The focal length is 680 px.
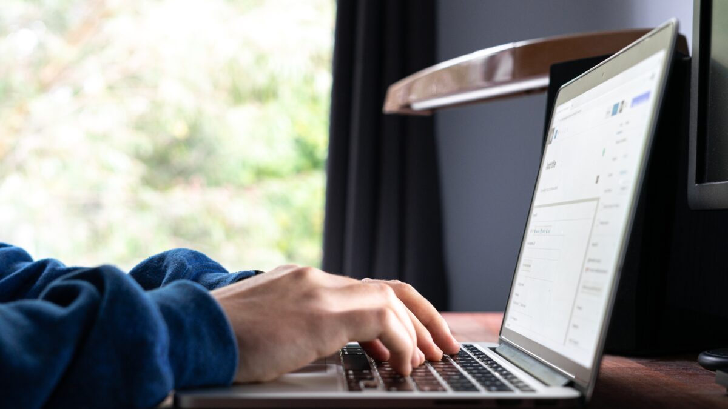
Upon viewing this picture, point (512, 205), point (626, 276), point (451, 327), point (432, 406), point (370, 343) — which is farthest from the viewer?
point (512, 205)

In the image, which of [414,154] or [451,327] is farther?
[414,154]

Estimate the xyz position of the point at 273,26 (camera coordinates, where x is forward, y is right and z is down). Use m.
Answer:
(3.88, -0.51, -1.01)

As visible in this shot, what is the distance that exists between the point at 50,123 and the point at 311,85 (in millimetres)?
1445

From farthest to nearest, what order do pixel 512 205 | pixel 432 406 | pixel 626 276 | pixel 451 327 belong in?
pixel 512 205 > pixel 451 327 > pixel 626 276 > pixel 432 406

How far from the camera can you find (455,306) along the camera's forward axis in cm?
217

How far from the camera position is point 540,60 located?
97cm

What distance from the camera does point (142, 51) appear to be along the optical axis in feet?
12.4

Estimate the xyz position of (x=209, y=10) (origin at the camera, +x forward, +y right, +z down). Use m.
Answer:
(3.84, -0.87, -1.09)

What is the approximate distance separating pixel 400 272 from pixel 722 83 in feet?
5.08

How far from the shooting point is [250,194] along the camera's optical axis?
4.11 meters

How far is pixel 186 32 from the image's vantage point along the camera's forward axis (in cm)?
382

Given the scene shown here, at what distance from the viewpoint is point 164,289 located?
465 millimetres

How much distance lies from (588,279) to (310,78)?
362 cm

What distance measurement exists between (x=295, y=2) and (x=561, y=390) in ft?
12.1

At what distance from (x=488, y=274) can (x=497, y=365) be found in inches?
58.5

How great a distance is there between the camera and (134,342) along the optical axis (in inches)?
15.7

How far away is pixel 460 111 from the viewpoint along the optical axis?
2.15 meters

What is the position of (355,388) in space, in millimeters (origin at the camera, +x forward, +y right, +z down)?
(464, -6, 125)

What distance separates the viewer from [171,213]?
13.0ft

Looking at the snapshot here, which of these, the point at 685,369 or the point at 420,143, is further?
the point at 420,143

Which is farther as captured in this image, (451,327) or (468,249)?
(468,249)

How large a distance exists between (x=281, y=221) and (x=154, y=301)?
373cm
